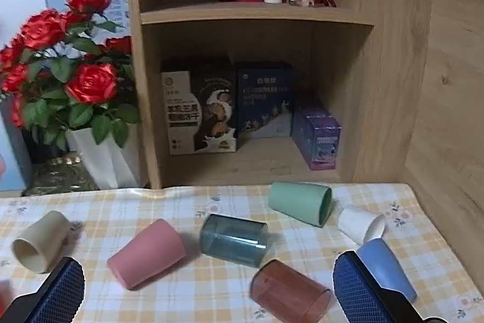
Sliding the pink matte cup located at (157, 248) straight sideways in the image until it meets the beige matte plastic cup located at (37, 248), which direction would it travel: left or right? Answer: left
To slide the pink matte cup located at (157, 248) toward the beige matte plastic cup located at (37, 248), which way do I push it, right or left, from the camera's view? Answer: left
